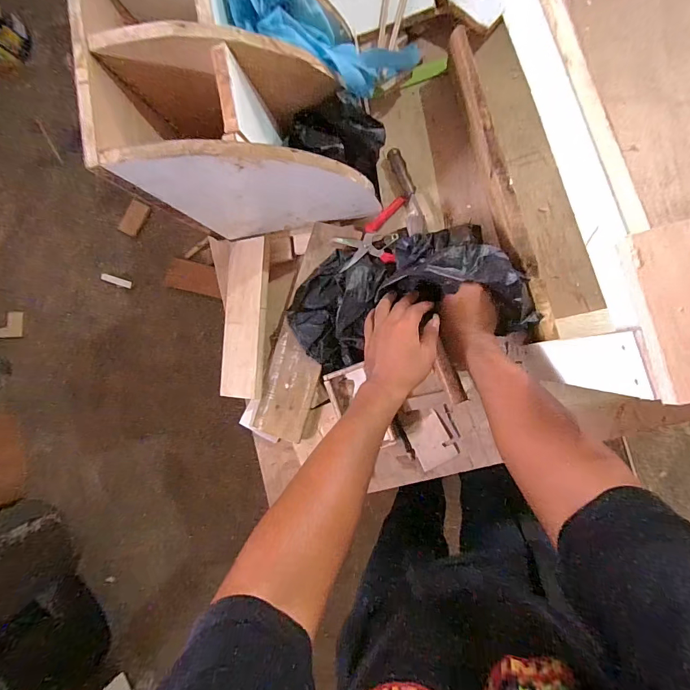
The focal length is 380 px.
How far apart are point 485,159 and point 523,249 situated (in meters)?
0.15

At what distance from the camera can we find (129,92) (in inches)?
18.27

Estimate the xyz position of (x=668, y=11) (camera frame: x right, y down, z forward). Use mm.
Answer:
(525, -543, 555)

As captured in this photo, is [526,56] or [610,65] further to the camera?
[610,65]

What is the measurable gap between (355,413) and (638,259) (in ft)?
0.97

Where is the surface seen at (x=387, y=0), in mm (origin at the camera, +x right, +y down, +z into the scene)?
(70, -570, 579)

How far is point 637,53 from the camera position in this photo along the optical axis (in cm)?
57.2

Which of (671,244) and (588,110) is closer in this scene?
(671,244)

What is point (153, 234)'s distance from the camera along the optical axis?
1.41m

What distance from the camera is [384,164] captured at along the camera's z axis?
0.65 meters

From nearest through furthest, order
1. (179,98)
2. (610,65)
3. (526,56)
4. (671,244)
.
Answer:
(671,244)
(526,56)
(179,98)
(610,65)

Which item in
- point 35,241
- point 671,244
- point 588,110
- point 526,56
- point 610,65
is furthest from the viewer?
point 35,241

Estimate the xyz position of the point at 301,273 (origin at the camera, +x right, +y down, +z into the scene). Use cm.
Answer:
(-7.5, -12.8, 64.9)

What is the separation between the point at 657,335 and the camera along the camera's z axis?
0.809 ft

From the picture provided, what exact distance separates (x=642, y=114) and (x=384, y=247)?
0.47 m

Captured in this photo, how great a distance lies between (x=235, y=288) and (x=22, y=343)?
126.2 centimetres

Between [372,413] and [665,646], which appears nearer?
[665,646]

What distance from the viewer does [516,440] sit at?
422mm

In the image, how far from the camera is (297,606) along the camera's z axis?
339mm

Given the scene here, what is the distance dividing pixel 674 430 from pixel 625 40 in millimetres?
1140

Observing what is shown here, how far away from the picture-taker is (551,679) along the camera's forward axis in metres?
0.28

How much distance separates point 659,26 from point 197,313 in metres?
1.54

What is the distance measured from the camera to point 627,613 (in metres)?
0.28
